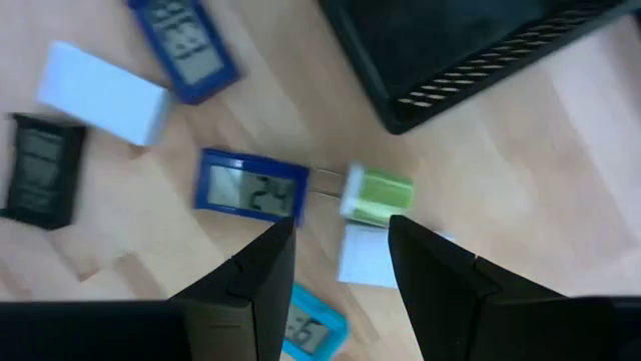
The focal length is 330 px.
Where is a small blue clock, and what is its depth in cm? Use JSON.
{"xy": [250, 188], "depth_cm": 18.8}
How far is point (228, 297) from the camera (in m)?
0.06
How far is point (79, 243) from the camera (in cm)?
21.2
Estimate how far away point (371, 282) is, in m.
0.19
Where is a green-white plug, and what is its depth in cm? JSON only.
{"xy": [376, 195], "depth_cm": 17.3}
